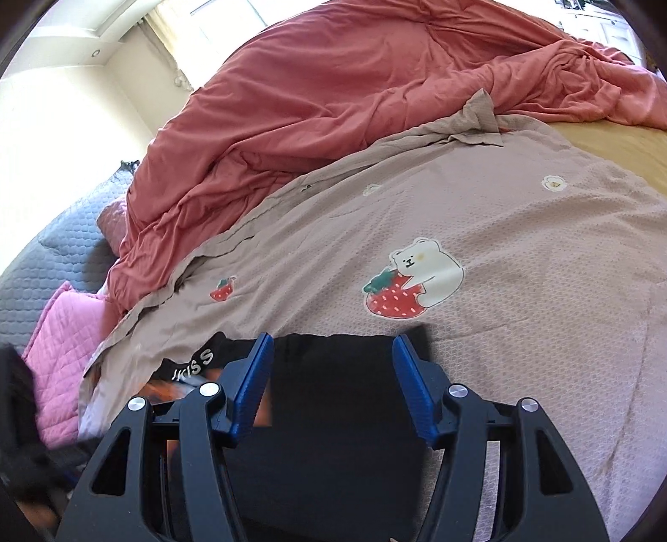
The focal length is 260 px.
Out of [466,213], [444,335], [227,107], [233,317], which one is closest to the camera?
[444,335]

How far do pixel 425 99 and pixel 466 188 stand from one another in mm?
226

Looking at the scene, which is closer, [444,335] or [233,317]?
[444,335]

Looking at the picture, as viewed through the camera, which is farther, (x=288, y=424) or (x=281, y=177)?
(x=281, y=177)

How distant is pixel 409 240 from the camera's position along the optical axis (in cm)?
26.3

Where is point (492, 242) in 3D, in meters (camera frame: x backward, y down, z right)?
(-0.201, -0.026, 0.144)

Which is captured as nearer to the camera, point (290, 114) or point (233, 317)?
point (233, 317)

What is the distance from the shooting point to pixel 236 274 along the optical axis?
0.41 m

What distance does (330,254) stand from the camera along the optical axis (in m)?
0.32

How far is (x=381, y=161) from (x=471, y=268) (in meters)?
0.27

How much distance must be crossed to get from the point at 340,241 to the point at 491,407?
11.06 inches

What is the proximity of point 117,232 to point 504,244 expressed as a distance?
1360mm

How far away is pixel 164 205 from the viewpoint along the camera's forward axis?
0.53 meters

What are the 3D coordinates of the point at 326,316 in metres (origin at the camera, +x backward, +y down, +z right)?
(-0.254, 0.045, -0.006)

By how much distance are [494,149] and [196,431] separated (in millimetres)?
451

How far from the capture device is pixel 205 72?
1.75 meters

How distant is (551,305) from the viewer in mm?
139

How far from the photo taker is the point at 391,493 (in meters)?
0.11

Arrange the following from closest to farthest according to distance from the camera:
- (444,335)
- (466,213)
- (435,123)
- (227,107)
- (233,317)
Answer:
(444,335)
(466,213)
(233,317)
(435,123)
(227,107)

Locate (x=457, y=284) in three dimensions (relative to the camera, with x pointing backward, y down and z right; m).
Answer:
(-0.196, 0.011, 0.102)

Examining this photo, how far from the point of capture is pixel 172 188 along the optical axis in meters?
0.52

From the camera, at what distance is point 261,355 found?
99 mm

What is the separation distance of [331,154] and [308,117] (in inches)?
4.60
